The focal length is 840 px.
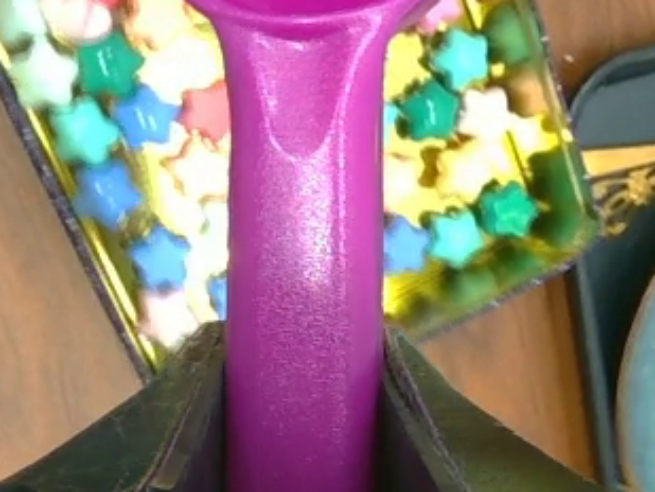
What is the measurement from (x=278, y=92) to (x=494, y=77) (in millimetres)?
220

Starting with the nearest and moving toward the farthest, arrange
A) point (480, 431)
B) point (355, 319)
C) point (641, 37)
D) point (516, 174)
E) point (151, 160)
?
1. point (480, 431)
2. point (355, 319)
3. point (151, 160)
4. point (516, 174)
5. point (641, 37)

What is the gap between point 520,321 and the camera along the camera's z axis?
368mm

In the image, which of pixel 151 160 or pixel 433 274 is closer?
pixel 151 160

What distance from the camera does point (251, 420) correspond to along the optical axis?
0.11m

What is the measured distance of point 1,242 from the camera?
0.973ft

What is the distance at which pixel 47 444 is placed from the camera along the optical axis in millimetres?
316

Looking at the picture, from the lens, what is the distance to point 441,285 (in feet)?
1.09

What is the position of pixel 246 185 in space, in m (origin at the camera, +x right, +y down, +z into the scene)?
(-0.011, -0.008, 0.117)

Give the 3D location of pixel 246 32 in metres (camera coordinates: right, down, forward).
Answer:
(-0.011, -0.030, 0.117)

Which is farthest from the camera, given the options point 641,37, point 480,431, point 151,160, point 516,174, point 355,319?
point 641,37

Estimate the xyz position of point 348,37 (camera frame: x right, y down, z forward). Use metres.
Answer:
(0.003, -0.029, 0.116)

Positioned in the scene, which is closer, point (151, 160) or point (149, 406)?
point (149, 406)

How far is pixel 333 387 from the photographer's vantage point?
0.11 metres

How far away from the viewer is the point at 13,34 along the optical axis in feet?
0.88

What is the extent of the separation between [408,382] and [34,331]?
8.98 inches

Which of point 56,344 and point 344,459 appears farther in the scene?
point 56,344

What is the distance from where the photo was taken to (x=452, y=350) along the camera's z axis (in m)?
0.36

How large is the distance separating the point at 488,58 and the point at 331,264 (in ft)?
0.74

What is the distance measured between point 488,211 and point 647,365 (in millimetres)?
110

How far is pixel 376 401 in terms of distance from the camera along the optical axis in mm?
117

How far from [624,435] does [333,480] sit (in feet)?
0.93

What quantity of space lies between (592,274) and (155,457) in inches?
12.26
